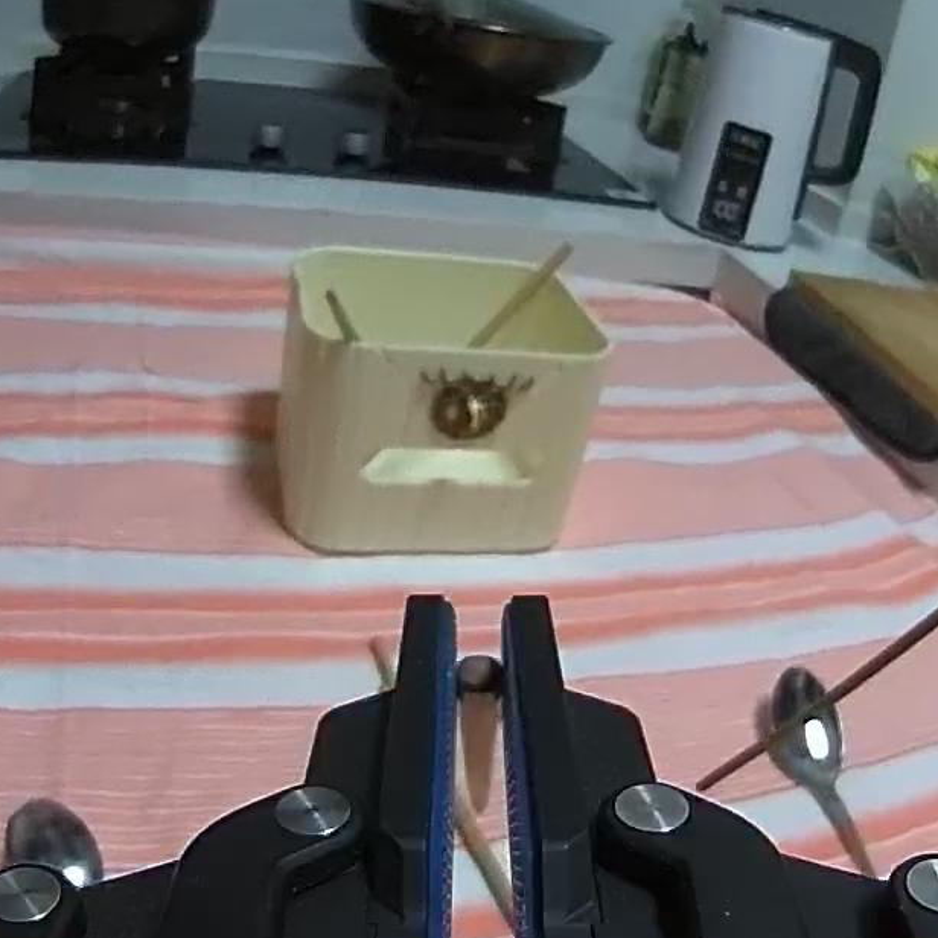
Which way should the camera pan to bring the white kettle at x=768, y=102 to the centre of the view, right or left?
right

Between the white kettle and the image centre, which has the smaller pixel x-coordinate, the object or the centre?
the centre

